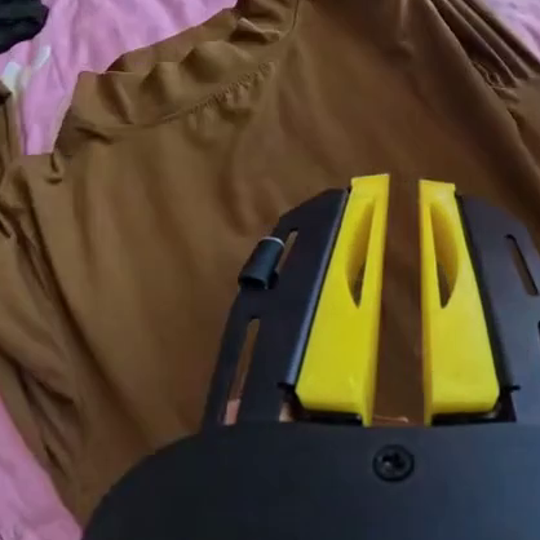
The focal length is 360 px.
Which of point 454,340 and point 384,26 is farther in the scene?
point 384,26

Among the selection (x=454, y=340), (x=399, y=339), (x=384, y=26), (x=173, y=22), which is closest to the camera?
(x=454, y=340)

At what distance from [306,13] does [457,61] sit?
12.8 centimetres

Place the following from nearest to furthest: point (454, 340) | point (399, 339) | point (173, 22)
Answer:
point (454, 340) < point (399, 339) < point (173, 22)

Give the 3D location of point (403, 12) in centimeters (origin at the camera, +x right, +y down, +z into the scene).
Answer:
(9.1, -19.7, 21.9)

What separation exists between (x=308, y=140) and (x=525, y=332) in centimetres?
19.4

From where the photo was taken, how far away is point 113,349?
21.0 cm

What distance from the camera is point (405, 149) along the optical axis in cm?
21.6

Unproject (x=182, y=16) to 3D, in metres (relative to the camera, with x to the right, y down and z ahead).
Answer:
(-0.090, -0.200, 0.263)

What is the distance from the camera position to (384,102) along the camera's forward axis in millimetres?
224

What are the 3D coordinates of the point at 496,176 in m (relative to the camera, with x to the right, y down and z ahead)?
(0.144, -0.057, 0.196)

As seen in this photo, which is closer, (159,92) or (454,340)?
(454,340)

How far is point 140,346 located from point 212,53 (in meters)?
0.20

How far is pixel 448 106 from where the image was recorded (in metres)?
0.21

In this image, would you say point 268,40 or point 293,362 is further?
point 268,40

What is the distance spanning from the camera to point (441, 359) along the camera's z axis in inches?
2.64

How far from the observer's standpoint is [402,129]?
0.717 ft

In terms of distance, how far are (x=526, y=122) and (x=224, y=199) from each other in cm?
21.3

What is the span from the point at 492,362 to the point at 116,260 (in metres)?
0.22

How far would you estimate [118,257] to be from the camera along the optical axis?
0.23 meters

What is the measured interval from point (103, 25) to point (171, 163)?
0.17 metres

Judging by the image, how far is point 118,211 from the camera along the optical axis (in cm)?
23.6

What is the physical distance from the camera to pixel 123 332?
8.40 inches
